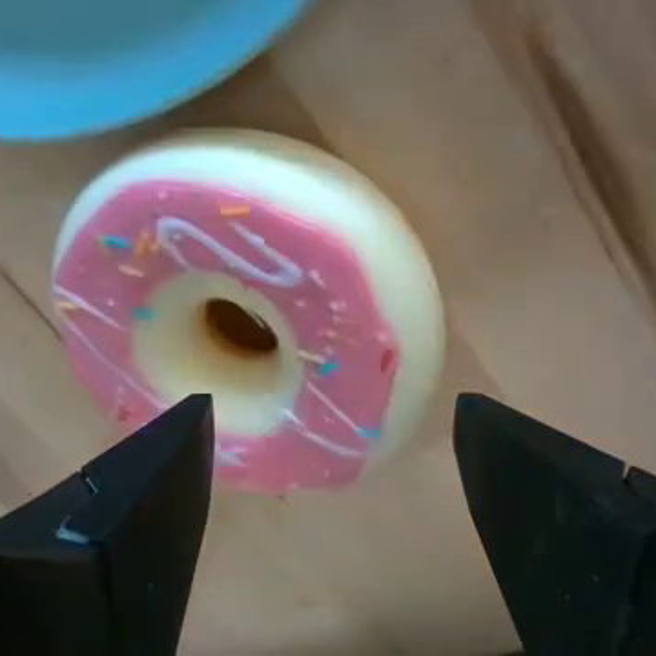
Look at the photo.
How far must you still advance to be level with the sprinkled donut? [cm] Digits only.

1.1

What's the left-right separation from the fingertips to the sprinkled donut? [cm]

1.9 to the left

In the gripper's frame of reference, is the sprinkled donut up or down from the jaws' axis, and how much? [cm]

2.3 up

